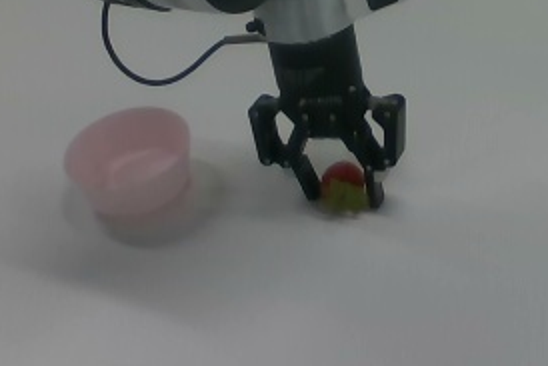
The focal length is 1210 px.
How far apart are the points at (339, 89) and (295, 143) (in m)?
0.08
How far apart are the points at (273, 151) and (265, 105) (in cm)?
4.3
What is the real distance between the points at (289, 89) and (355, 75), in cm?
5.7
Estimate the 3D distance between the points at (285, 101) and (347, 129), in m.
0.06
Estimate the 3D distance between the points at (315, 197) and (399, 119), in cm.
12.1
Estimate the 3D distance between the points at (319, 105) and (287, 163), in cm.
7.6
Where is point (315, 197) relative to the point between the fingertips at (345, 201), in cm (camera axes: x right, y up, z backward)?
-2.7, 0.2, -0.8
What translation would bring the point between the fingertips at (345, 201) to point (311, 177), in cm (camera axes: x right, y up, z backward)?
-3.1, 2.1, -0.2
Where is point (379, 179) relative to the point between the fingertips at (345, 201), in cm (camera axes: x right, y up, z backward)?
3.0, 2.4, 3.1
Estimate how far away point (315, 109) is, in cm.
104.6
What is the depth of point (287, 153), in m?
1.09
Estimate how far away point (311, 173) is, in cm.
109.5
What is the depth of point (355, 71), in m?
1.03
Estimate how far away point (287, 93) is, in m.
1.02
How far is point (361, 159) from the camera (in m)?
1.05
